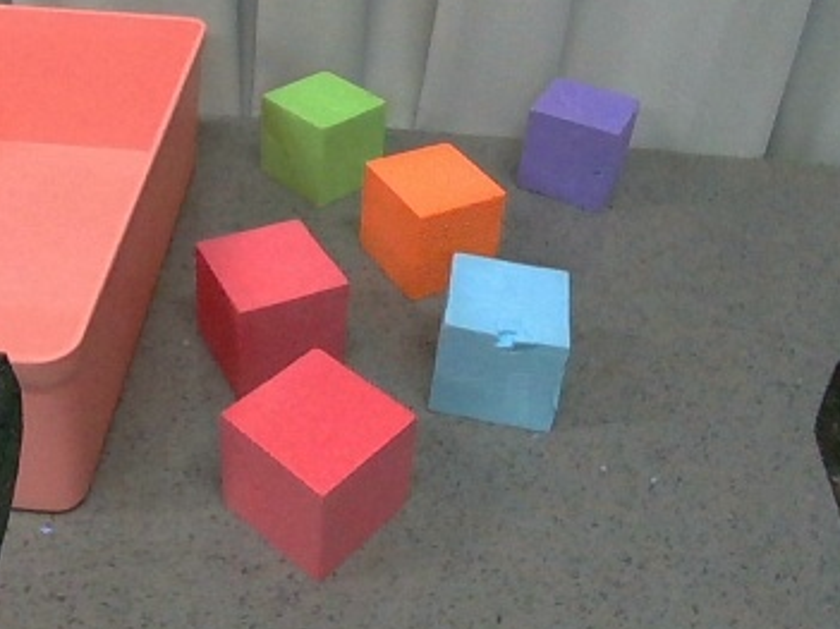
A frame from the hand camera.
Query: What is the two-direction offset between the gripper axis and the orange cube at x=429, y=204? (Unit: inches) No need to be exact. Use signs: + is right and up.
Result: 2, -8
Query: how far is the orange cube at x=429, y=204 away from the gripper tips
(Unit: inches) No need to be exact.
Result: 17
